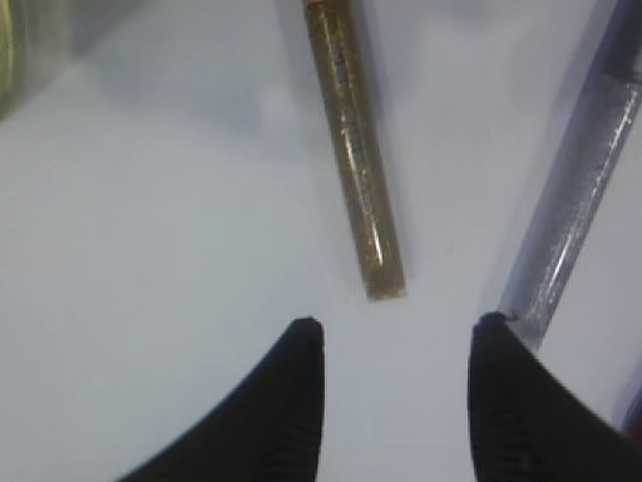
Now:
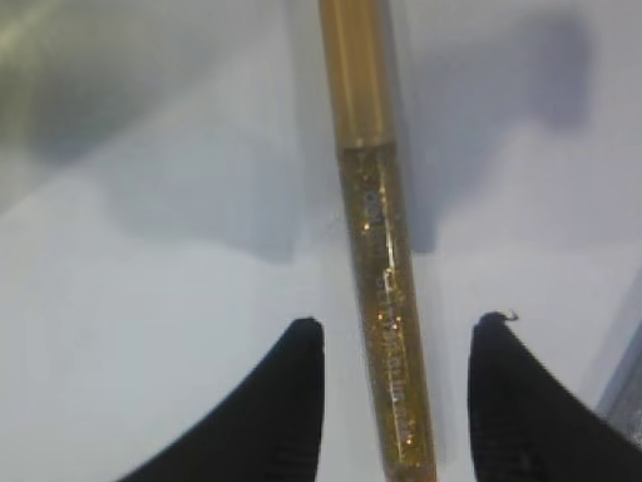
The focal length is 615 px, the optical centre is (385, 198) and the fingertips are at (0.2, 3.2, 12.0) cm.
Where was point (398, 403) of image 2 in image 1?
[368, 215]
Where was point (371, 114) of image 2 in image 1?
out of view
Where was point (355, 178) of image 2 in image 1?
[318, 26]
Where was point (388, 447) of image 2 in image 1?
[363, 255]
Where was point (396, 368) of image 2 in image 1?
[364, 184]
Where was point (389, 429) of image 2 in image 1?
[362, 239]
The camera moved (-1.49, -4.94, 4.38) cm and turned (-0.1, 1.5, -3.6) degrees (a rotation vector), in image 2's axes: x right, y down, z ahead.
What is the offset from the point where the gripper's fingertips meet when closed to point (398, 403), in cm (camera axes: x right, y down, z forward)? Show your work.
Match in image 1: (368, 215)
Lens distortion: small
Corrected for the turn = (368, 215) rotated by (0.1, -1.5, 3.6) degrees = (351, 212)
Disparity in y = 212 - 403 = -191 px
Pixels from centre = 212 - 198 = 14 px
Depth = (focal length * move down - pixels from centre * move ahead) / disparity = (615 * (-4.94) - 14 * 4.38) / (-191) = (-3038.1 - 61.32) / (-191) = -3099.42 / (-191) = 16.2 cm
Right of the camera = (x - centre x) * depth / focal length = (398 - 385) * 16.2 / 615 = 0.3 cm
Down from the camera = (y - centre y) * depth / focal length = (403 - 198) * 16.2 / 615 = 5.4 cm
From the fingertips = (right, down, depth) - fingertips = (0.3, 5.4, 16.2) - (0.2, 3.2, 12.0) = (0.1, 2.2, 4.2) cm
Would closing now pinch that exact spot? no
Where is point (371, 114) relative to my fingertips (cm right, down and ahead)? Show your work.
Match in image 1: out of view, so can't triangulate
Depth ~ 14.2 cm
Right of the camera = (x - centre x) * depth / focal length = (371 - 385) * 14.2 / 615 = -0.3 cm
Down from the camera = (y - centre y) * depth / focal length = (114 - 198) * 14.2 / 615 = -1.9 cm
From the fingertips = (right, down, depth) - fingertips = (-0.3, -1.9, 14.2) - (0.2, 3.2, 12.0) = (-0.5, -5.1, 2.2) cm
Would closing now pinch that exact spot? no
